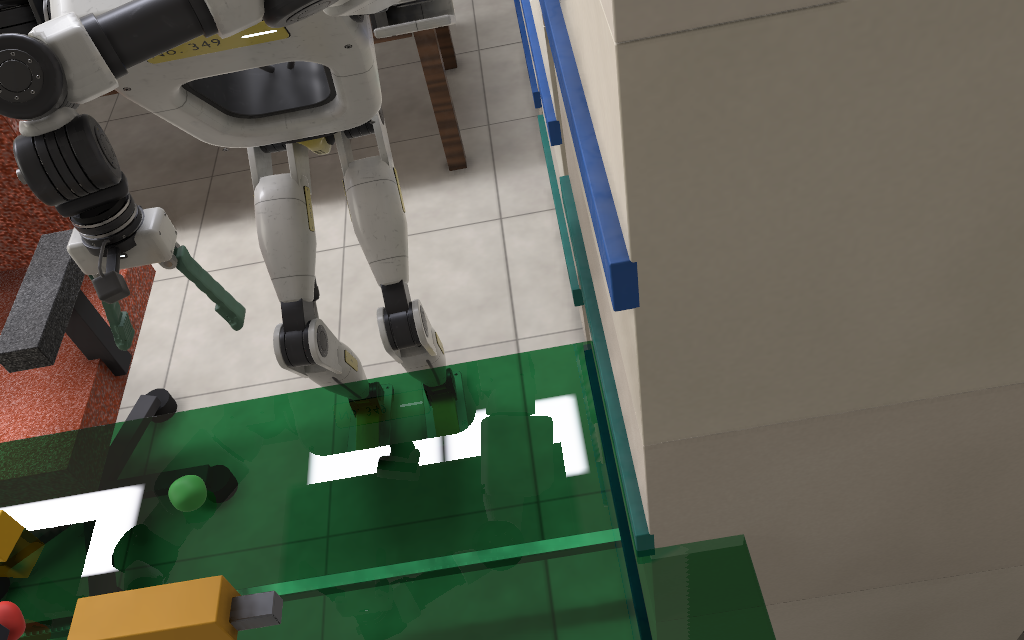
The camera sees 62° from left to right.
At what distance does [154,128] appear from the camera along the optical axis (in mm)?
3300

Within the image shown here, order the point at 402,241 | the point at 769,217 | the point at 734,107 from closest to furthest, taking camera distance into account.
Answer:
the point at 734,107 → the point at 769,217 → the point at 402,241

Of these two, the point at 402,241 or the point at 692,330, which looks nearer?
the point at 692,330

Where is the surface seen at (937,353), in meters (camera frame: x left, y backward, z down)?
(-0.418, -0.838, 0.033)

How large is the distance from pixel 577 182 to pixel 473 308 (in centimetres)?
114.8

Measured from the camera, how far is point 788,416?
2.937 ft

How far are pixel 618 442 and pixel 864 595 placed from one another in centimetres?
46.3

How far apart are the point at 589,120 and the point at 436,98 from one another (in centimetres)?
188.0

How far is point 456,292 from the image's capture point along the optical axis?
8.074ft

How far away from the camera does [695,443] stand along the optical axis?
0.916 m

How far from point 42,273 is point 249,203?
4.557 feet

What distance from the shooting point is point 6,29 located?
119.9 cm

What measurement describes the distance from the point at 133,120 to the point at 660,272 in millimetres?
3190

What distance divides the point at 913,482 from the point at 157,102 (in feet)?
4.040

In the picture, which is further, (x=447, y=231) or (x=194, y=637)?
(x=447, y=231)

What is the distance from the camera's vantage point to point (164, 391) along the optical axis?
7.586ft

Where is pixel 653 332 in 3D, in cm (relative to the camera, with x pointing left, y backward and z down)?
(-12.8, -77.4, 1.1)

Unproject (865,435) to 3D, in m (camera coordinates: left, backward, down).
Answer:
(-0.389, -0.937, 0.127)

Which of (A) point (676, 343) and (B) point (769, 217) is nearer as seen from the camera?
(B) point (769, 217)

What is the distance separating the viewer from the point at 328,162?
9.768 feet

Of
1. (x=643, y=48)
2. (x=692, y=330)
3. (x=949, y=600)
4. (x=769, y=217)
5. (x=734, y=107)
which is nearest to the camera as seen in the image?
(x=643, y=48)

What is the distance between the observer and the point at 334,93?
59.10 inches

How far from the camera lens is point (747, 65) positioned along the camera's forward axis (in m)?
0.577
